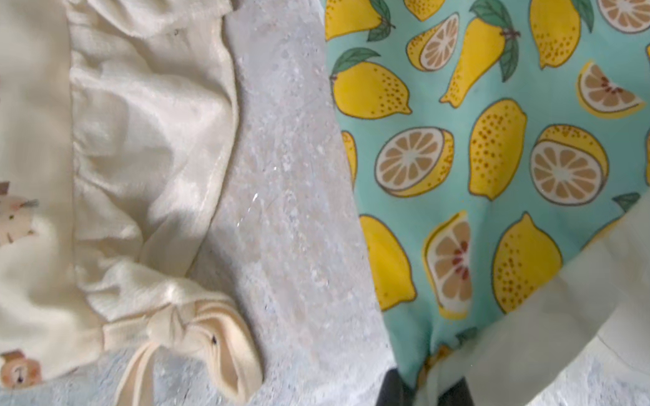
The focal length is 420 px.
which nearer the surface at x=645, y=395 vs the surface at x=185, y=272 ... The surface at x=645, y=395
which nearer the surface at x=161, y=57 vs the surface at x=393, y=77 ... The surface at x=393, y=77
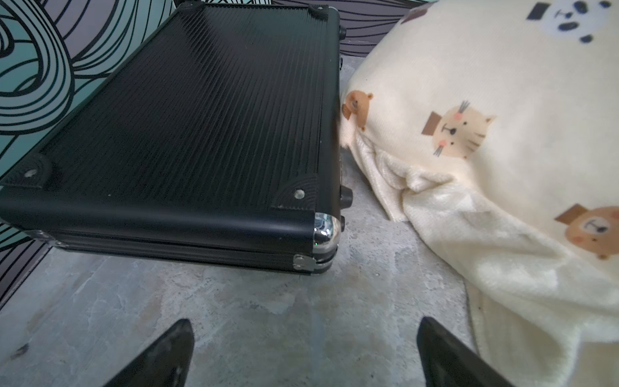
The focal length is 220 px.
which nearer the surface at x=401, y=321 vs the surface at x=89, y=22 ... The surface at x=401, y=321
